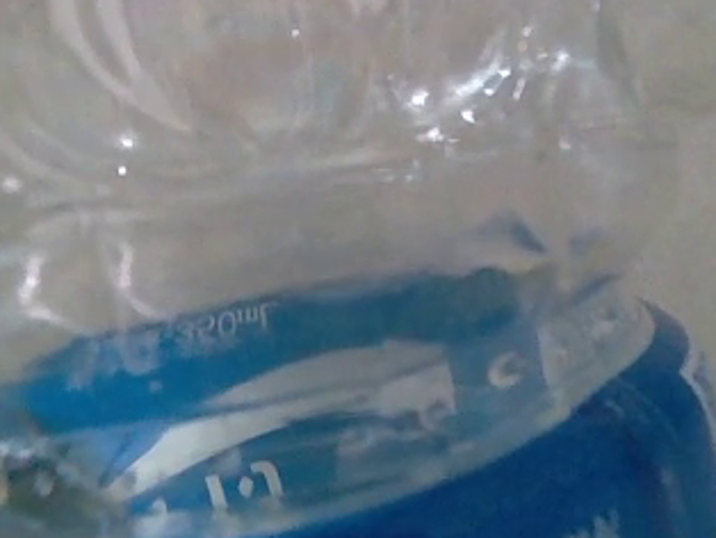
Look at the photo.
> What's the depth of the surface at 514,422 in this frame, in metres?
approximately 0.06 m
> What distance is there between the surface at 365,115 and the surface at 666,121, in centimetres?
approximately 4 cm
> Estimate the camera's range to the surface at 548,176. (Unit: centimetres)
approximately 12 cm
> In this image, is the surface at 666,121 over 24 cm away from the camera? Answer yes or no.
no
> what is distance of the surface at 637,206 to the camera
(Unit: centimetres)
approximately 12 cm
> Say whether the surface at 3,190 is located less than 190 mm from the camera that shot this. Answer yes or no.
yes
